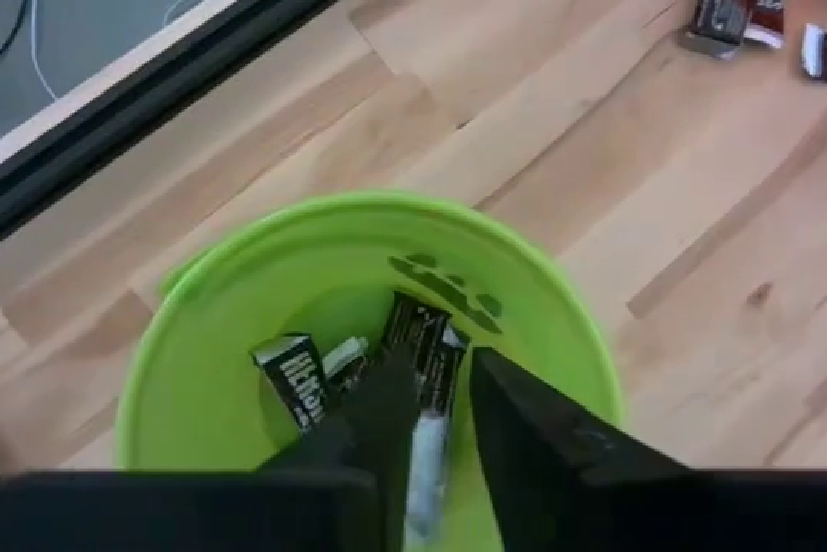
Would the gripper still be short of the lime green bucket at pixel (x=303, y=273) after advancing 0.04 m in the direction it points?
yes
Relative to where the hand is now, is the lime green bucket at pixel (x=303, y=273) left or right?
left
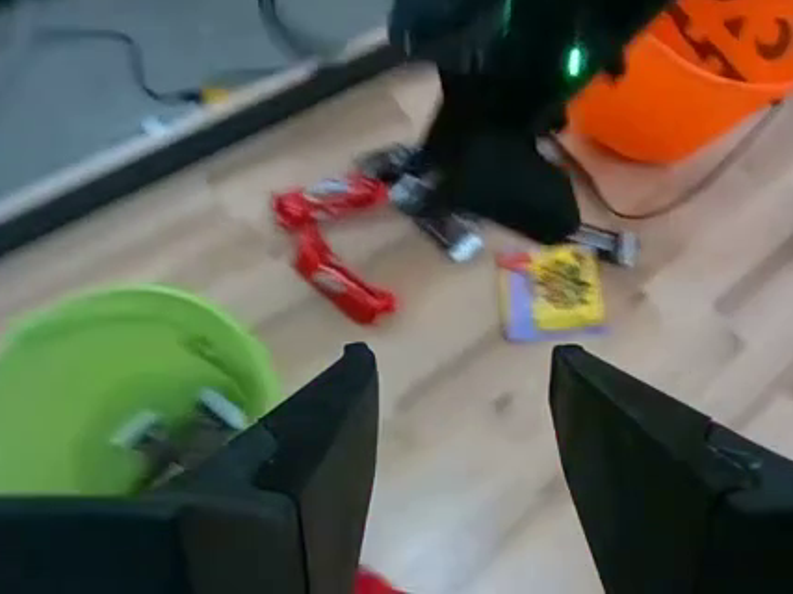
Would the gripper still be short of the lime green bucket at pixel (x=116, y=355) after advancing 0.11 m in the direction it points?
yes
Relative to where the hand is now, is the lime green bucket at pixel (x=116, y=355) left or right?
left
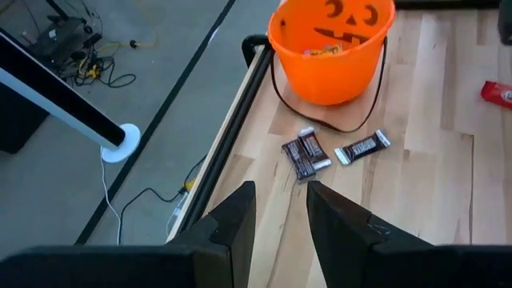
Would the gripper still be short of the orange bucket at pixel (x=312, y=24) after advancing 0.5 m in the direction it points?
no
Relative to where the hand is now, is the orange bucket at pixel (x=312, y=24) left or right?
right
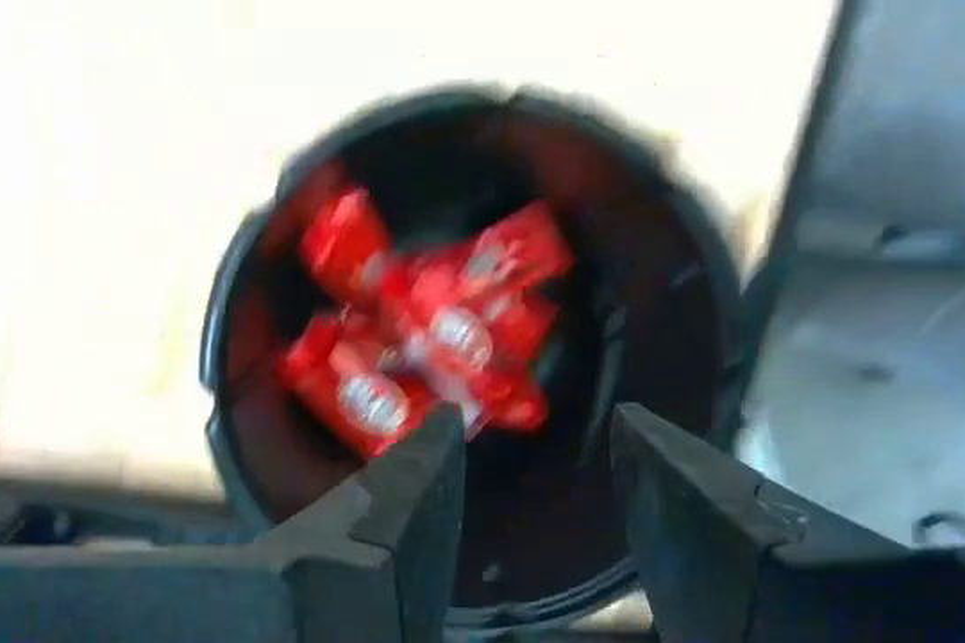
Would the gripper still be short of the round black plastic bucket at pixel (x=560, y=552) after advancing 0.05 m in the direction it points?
yes
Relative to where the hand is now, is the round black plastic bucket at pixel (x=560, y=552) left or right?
right
